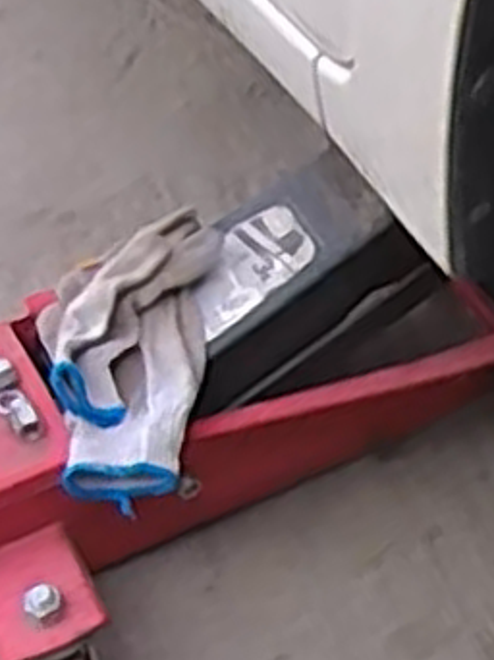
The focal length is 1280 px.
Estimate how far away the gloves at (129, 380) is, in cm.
88.3
